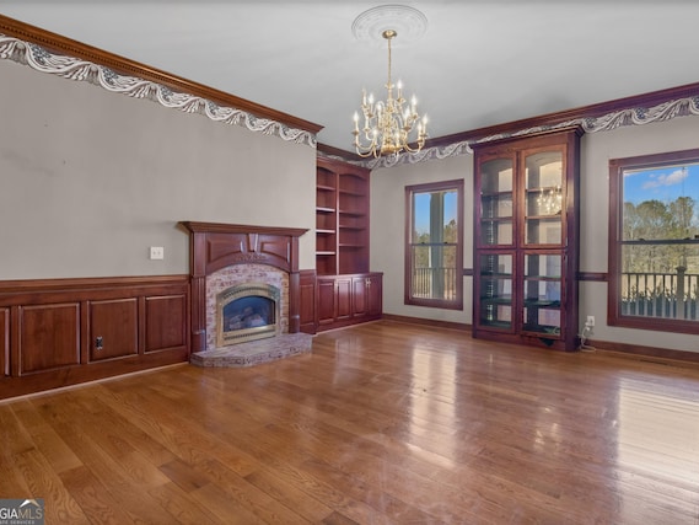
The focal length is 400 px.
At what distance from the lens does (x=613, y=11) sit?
9.53 feet

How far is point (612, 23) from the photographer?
120 inches

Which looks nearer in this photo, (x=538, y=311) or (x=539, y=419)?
(x=539, y=419)

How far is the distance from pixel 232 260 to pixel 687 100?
5.36 metres

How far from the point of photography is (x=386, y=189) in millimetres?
7006

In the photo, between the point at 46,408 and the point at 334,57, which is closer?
the point at 46,408

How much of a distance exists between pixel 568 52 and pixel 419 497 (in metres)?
3.76

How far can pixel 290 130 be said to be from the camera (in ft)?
17.8

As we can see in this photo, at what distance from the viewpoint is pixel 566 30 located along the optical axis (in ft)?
10.3

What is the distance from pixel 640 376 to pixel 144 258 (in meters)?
5.04

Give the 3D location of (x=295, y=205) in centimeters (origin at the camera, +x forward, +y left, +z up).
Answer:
(555, 75, 79)

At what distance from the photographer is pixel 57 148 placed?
3.47 m

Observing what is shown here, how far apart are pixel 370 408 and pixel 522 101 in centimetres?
391

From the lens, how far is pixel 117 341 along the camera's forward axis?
12.5 feet

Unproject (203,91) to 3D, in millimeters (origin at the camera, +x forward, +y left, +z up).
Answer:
(4395, 1608, 1881)

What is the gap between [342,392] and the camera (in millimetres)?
3370

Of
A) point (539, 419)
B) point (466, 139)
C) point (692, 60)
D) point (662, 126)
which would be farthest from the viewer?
point (466, 139)

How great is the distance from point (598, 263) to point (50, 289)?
5804 mm

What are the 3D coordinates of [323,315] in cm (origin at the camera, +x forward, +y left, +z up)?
(607, 39, -81)

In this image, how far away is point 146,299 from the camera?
402 cm

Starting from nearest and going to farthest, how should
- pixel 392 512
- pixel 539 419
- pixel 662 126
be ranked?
pixel 392 512, pixel 539 419, pixel 662 126

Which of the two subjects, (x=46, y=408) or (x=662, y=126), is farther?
(x=662, y=126)

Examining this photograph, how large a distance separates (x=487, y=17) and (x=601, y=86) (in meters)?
2.06
